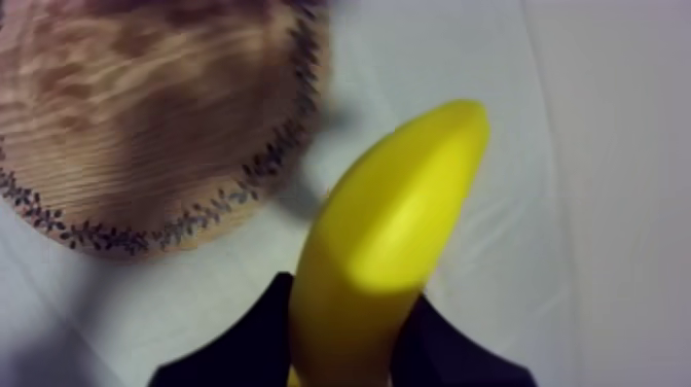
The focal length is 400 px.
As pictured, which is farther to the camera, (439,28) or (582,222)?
(582,222)

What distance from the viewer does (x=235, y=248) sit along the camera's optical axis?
0.316m

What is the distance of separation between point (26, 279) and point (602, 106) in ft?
1.870

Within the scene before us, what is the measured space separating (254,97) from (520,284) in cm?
37.8

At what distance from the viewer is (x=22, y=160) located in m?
0.225

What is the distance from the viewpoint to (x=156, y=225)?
277 millimetres

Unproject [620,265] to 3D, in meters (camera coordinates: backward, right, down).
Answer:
(-0.429, 0.341, 0.090)

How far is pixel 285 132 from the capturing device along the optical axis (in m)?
0.298

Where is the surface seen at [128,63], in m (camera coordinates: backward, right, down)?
(-0.248, -0.167, -0.097)

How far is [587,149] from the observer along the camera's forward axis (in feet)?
1.301

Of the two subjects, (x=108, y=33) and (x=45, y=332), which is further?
(x=45, y=332)

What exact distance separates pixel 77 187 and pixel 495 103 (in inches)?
15.07

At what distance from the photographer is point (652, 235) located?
14.39 inches

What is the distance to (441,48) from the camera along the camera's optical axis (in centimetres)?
34.2

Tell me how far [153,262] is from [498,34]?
0.381 meters

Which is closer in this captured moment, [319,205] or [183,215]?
[183,215]

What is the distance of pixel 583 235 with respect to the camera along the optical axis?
1.519ft
